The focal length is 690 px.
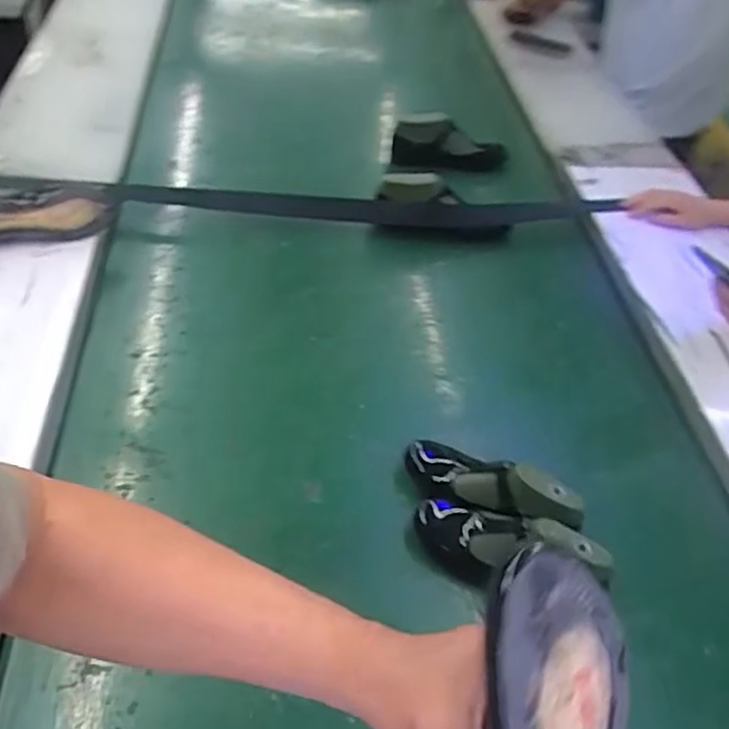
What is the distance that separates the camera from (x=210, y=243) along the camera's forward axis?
1.223 m

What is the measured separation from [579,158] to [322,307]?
632mm

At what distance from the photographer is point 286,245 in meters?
1.191

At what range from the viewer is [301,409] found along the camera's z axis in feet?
3.134

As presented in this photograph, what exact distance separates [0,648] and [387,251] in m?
0.811

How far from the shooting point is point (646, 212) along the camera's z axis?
1.253 m

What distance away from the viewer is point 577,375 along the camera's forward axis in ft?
3.360

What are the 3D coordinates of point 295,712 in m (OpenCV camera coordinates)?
(-0.066, 0.335, 0.660)

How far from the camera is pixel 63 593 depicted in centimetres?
38.2

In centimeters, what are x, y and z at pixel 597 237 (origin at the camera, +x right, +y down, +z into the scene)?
(39.9, -21.8, 117.6)

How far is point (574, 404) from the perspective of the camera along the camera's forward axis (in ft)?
3.245

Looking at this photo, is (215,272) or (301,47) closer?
(215,272)

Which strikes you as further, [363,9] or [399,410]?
[363,9]

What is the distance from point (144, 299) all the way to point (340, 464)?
1.466ft

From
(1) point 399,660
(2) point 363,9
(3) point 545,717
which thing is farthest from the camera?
(2) point 363,9

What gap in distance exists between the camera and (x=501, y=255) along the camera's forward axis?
3.947 ft

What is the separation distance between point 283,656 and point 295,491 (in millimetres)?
469

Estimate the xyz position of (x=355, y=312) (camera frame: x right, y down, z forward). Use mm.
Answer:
(-14, -82, 1081)

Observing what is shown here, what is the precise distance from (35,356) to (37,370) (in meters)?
0.022

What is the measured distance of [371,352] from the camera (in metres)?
1.031

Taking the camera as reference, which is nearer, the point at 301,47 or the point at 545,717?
the point at 545,717

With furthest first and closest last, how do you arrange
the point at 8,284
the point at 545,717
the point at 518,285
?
the point at 518,285 → the point at 8,284 → the point at 545,717

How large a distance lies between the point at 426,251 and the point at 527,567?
92.7 cm
